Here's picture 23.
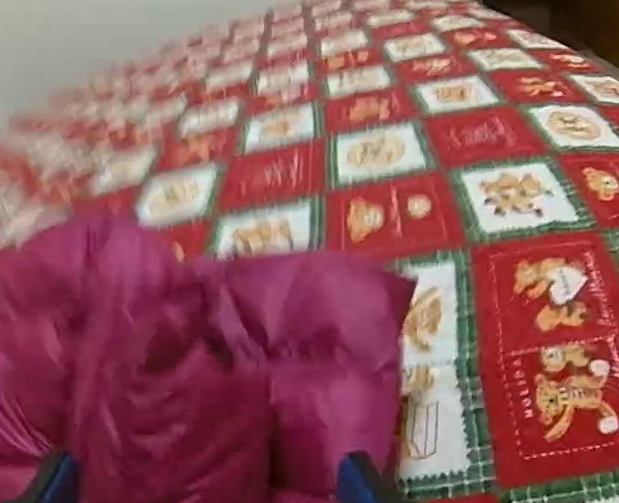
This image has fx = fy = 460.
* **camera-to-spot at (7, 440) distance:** 137 millimeters
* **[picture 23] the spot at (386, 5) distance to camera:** 795 millimeters
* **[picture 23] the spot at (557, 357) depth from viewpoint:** 194 millimeters
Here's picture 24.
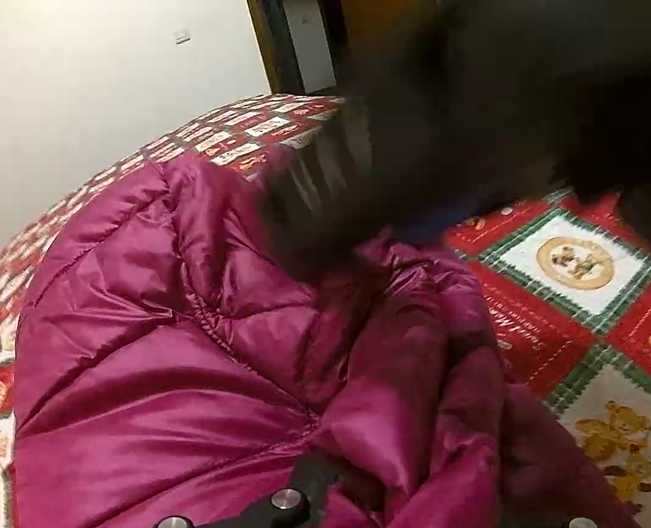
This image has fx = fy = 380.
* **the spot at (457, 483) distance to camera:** 70 millimeters
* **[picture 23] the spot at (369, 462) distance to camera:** 102 millimeters
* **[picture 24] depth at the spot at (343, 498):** 76 millimeters
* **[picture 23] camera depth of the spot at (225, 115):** 525 millimeters
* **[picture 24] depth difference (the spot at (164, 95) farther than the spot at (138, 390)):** 1644 millimeters
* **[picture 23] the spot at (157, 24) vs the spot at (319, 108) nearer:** the spot at (319, 108)
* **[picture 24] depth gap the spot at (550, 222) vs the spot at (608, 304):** 64 millimeters
